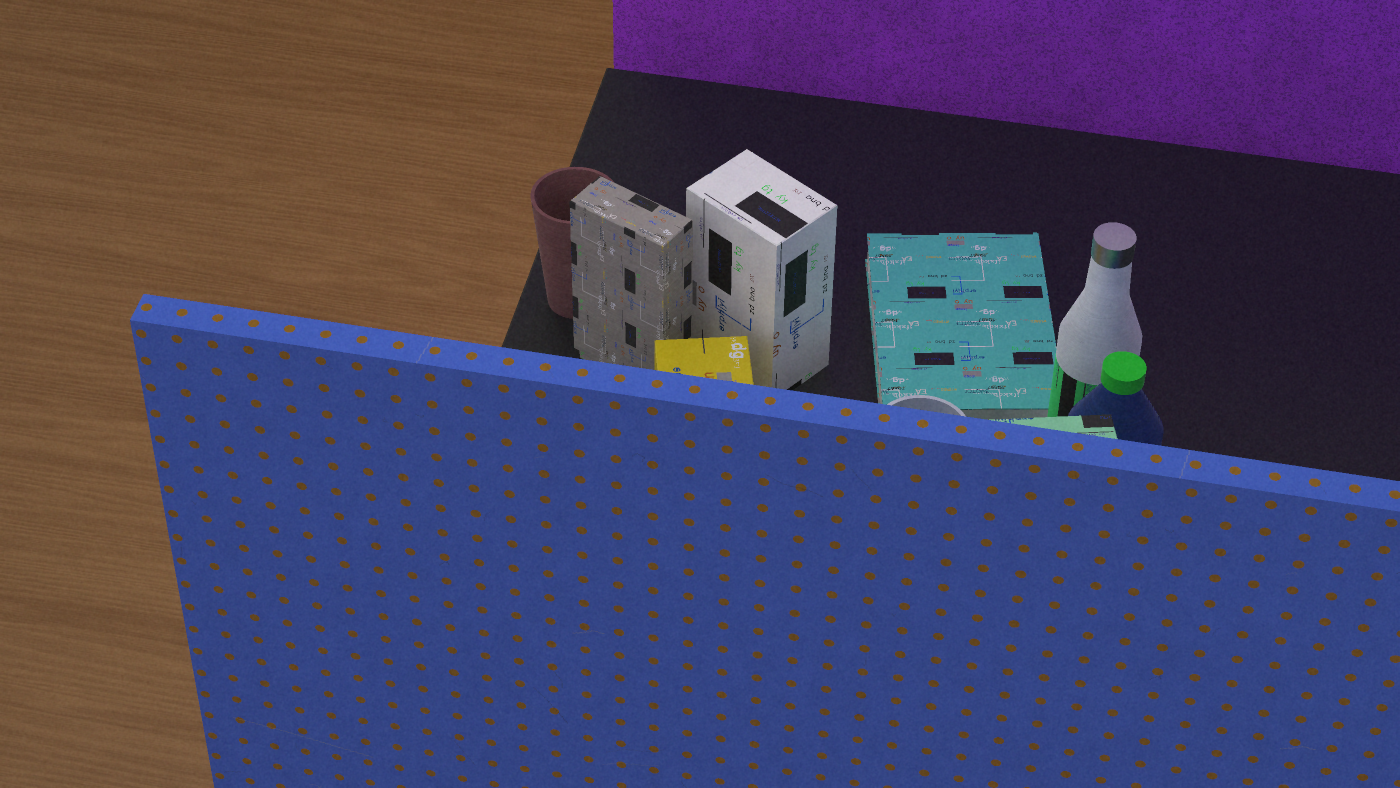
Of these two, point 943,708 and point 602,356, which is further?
point 602,356

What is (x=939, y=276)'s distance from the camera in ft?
7.335

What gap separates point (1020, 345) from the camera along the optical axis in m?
2.179

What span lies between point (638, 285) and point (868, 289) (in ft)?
0.792

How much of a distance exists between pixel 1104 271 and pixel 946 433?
0.654 m

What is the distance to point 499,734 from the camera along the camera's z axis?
1567 mm

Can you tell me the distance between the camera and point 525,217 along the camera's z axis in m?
3.699

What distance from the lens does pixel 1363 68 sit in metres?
2.397

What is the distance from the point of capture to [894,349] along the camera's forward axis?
2174mm

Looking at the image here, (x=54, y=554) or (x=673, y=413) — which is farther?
(x=54, y=554)

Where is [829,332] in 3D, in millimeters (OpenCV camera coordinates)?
(100, -48, 2177)

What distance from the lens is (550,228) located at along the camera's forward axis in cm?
216.7

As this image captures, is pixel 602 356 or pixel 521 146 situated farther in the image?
pixel 521 146

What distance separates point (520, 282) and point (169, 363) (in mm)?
2198

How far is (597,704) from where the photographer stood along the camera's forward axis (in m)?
1.531

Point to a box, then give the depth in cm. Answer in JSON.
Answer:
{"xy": [764, 267], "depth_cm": 207.9}

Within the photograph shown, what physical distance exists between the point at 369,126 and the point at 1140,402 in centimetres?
207.4

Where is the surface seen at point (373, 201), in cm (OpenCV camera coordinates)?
(-43.3, -25.5, 372.0)
